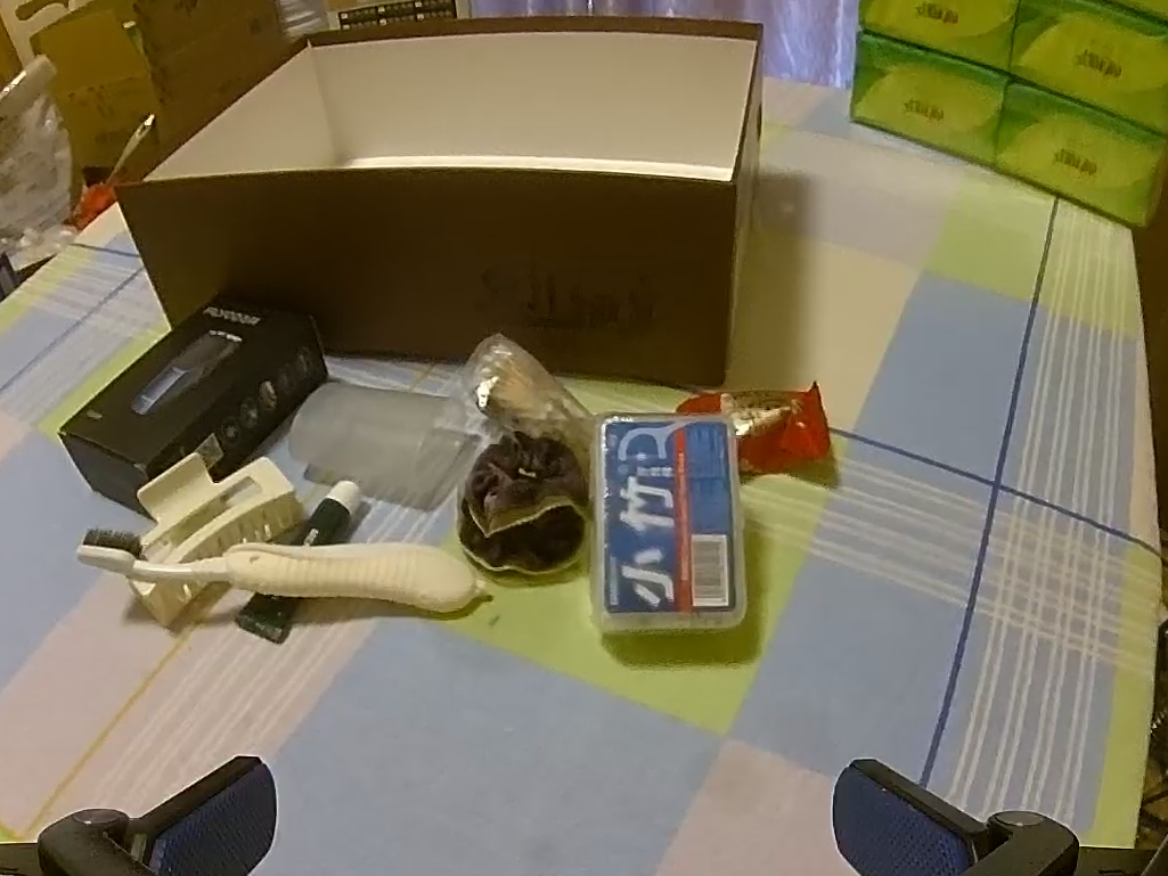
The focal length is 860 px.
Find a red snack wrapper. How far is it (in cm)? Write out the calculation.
Pixel: (782, 428)
Endpoints: (750, 391), (757, 472)
Apparent size = sqrt((757 - 750)^2 + (472 - 391)^2) = 81 px
Actual size: about 3.8 cm
Depth = focal length * actual size / apparent size = 860 * 3.8 / 81 = 40.3 cm
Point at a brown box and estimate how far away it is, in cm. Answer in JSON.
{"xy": [427, 191], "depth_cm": 36.6}
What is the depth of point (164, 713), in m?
0.326
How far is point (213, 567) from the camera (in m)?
0.335
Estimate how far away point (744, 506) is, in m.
0.374
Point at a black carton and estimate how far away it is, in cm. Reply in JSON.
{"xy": [230, 371], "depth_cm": 39.6}
